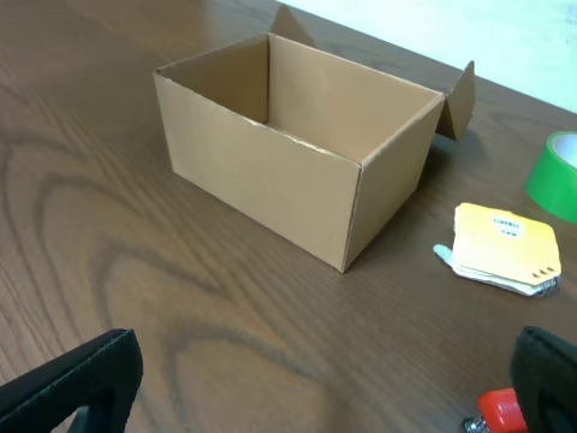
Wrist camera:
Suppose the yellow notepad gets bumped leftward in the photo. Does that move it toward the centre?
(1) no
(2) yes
2
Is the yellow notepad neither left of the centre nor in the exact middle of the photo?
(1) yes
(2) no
1
